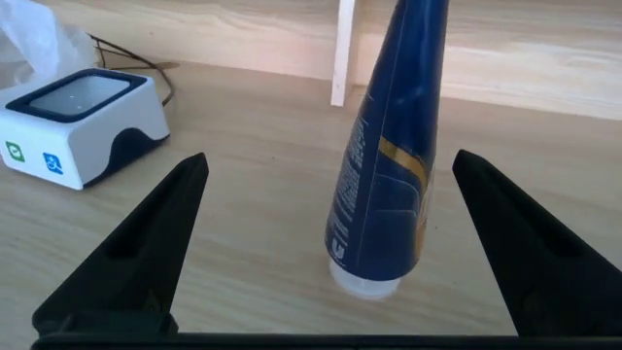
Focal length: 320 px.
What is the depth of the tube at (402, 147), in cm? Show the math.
Physical span ≈ 3.6 cm
Endpoints: (349, 139), (435, 152)
Span in the image = √((435 - 349)² + (152 - 139)²) = 87 px
Distance from the camera = focal length × physical span / span in the image = 320 × 3.6 / 87 = 13.2 cm
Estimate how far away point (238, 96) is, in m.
0.469
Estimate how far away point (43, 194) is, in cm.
27.3
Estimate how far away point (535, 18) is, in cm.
39.8
